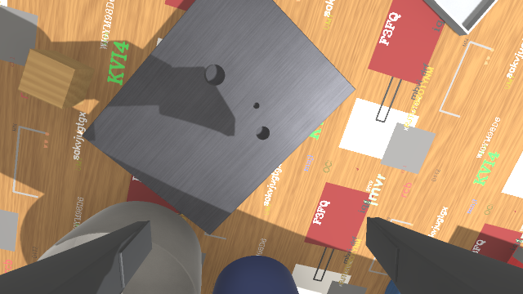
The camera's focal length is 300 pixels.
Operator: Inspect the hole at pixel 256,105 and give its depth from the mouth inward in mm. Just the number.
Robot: 6
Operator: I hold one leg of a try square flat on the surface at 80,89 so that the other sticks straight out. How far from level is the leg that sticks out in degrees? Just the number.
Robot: 0
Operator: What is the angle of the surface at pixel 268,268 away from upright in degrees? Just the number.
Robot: 6
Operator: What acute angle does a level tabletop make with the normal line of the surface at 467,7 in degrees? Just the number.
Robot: 90
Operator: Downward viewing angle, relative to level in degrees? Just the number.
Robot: 74
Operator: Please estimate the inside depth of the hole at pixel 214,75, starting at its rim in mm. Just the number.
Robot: 12
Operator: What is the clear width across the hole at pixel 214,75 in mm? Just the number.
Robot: 16
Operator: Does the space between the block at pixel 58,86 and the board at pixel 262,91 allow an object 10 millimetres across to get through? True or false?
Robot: true
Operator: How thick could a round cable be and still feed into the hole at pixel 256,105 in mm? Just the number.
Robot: 5
